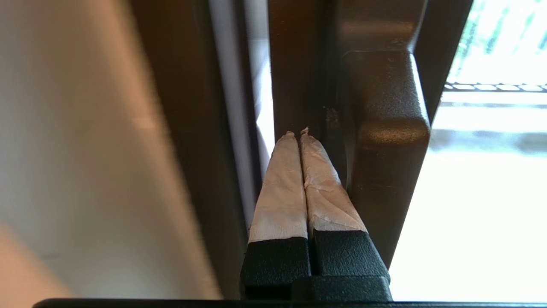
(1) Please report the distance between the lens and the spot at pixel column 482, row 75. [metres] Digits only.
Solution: 1.70
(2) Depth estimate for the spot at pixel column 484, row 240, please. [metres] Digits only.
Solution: 1.29
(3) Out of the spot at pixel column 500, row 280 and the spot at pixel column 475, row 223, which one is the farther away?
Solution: spot at pixel column 475, row 223
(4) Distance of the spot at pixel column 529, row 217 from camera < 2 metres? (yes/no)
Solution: yes
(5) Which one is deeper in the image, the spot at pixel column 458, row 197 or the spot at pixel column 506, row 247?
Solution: spot at pixel column 458, row 197
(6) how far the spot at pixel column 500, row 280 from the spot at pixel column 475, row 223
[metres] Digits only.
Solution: 0.29
